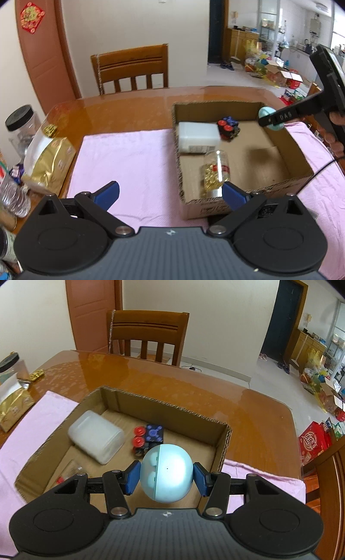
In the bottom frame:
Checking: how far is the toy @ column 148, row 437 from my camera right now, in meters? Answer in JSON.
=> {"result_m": 0.250}
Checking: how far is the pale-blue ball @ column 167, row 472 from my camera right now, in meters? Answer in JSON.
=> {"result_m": 0.121}
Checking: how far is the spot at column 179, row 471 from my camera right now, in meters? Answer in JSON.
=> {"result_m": 0.123}
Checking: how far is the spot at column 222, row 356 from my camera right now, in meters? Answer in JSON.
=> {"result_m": 1.707}
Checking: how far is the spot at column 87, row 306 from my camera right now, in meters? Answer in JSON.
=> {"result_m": 1.135}
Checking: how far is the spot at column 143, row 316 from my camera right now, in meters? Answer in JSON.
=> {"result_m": 0.575}
